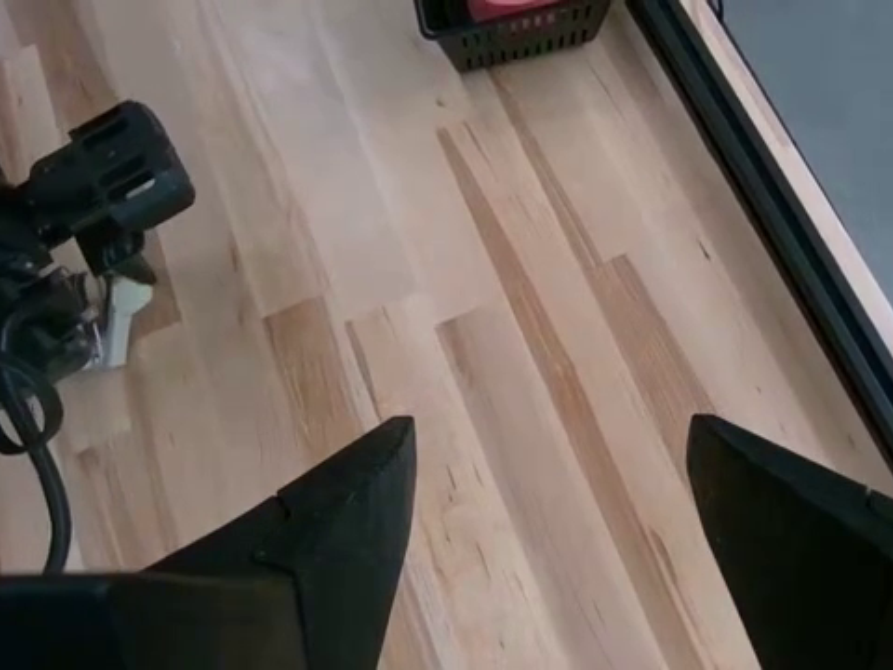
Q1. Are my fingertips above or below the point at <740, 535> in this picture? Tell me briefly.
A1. The fingertips appear above the point at <740, 535> in the picture.

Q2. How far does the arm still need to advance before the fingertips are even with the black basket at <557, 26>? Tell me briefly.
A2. 0.283 m or so.

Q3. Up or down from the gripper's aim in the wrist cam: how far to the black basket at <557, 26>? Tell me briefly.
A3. Target offset 0.100 m up.

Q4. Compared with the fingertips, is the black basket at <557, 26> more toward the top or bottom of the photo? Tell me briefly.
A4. The black basket at <557, 26> is nearer the top of the photo than the fingertips.

